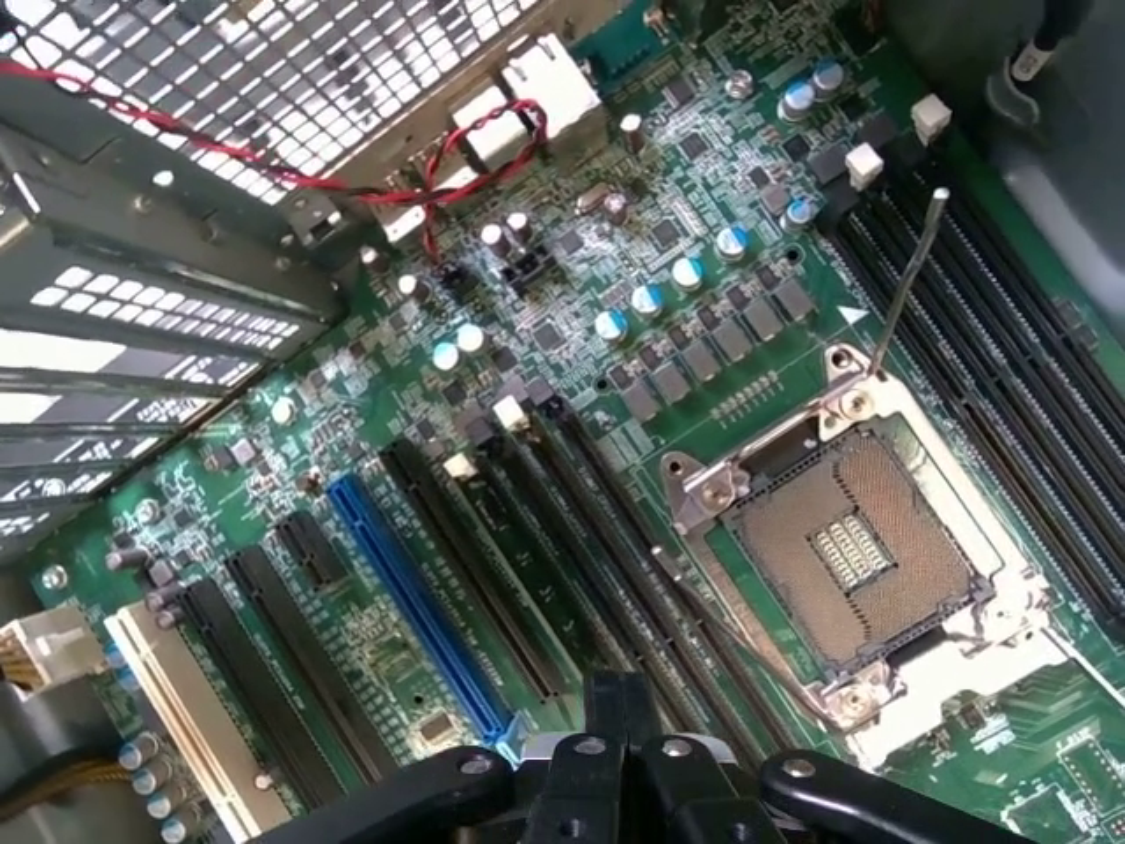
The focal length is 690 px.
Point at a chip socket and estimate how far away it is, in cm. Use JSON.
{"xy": [846, 537], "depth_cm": 19.9}
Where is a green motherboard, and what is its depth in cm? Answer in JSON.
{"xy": [1029, 756], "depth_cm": 19.3}
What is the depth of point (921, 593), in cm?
19.5
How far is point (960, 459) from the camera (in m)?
0.195
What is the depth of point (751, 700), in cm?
19.9
